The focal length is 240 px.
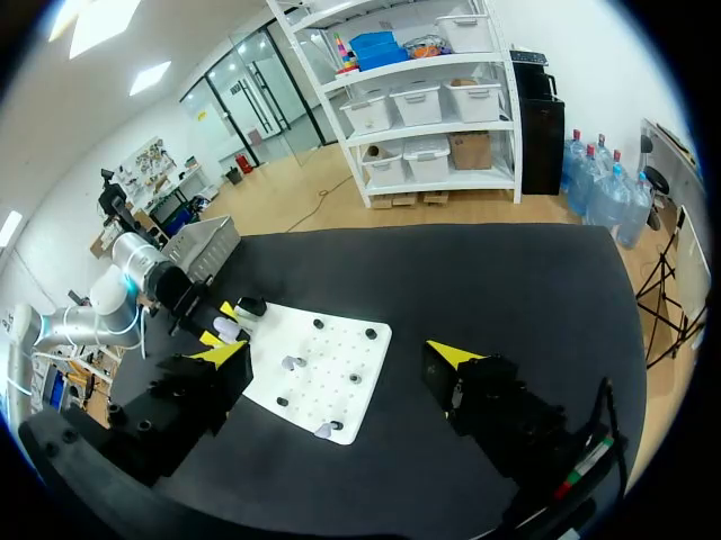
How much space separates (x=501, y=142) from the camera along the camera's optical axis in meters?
1.408

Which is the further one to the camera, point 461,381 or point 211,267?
point 211,267

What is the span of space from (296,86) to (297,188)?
1.712m

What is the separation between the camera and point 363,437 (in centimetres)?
20.7

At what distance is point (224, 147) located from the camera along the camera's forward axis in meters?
3.993

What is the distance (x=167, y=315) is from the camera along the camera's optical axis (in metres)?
0.521

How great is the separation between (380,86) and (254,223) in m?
1.898

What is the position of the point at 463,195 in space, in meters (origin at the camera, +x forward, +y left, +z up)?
(1.537, -0.853, 0.490)

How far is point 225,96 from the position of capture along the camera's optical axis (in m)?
3.094

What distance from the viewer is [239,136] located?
3.704 metres

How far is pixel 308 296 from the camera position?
1.253 feet

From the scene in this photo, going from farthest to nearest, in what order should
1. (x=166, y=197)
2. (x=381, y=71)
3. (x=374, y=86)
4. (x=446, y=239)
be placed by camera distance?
1. (x=166, y=197)
2. (x=374, y=86)
3. (x=381, y=71)
4. (x=446, y=239)

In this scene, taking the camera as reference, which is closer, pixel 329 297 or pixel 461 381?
pixel 461 381

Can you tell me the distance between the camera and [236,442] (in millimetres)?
238

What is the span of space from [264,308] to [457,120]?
54.84 inches

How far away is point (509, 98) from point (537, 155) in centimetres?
43.5

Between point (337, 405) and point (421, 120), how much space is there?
4.769 ft

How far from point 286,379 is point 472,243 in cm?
33.2

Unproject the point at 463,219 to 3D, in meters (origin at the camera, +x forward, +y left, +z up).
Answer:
(1.390, -0.756, 0.275)

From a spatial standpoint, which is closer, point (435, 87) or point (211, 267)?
point (211, 267)

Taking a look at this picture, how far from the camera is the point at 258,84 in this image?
2261mm

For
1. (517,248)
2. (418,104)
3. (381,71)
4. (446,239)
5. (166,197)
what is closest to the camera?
(517,248)

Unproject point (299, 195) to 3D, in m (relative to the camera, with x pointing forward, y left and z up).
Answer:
(2.523, 0.517, 0.742)
